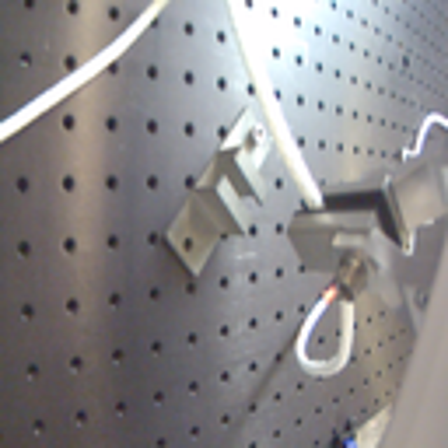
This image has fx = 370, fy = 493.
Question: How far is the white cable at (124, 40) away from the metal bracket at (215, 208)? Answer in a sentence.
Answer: A string stretched from the white cable at (124, 40) to the metal bracket at (215, 208) would measure 9.1 centimetres.

